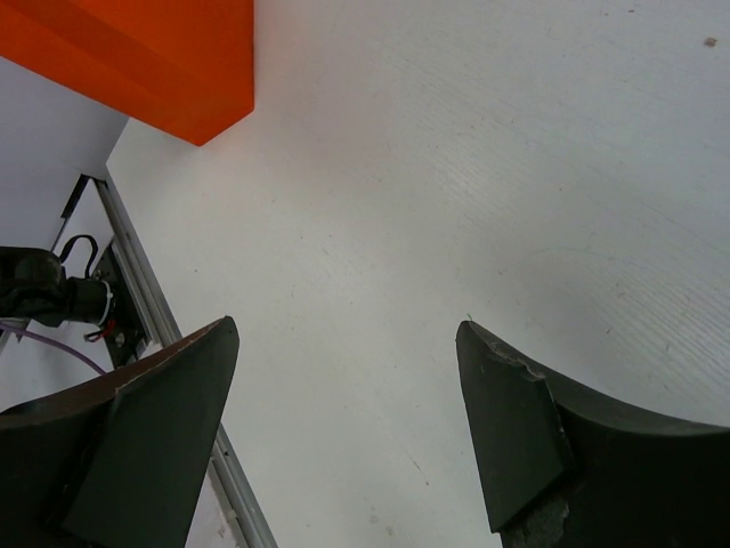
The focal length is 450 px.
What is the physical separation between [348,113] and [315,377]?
0.831 ft

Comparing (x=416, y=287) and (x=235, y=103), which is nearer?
(x=416, y=287)

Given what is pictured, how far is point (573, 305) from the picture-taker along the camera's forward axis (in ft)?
0.913

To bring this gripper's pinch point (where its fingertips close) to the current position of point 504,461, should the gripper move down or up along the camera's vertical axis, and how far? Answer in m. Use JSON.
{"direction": "down", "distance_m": 0.024}

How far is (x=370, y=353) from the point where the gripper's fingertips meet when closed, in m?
0.220

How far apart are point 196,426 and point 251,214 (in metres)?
0.411

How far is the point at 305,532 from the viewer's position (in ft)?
1.211

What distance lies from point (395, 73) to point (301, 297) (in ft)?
0.738

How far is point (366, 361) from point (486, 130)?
204 millimetres

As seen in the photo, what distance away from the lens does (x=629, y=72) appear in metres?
0.285

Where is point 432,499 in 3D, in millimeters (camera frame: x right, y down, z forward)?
(47, 152, 308)

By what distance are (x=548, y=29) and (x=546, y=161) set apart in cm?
10.5

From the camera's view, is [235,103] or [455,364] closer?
[455,364]

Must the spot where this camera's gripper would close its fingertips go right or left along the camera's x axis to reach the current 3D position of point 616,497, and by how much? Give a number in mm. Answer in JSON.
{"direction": "right", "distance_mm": 40}

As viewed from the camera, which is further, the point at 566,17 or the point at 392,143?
the point at 392,143

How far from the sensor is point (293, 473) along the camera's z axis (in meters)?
0.389

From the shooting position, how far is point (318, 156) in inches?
17.72

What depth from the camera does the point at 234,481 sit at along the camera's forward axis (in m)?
0.437

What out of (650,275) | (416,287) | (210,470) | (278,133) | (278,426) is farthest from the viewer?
(278,133)

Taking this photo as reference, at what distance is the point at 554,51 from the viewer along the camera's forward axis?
0.318m

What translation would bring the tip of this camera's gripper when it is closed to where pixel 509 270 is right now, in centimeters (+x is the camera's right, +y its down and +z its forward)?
(10.6, -2.4, 15.8)

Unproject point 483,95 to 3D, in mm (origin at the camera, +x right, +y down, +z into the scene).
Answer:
(92, -145, 348)

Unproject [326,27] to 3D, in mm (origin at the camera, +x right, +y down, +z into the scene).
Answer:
(-42, -276, 484)

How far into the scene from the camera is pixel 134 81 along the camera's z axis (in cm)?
47.3

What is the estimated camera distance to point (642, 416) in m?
0.074

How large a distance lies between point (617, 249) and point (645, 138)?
7.1 cm

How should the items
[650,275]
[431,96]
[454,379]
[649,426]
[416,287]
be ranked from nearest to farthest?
[649,426], [650,275], [454,379], [416,287], [431,96]
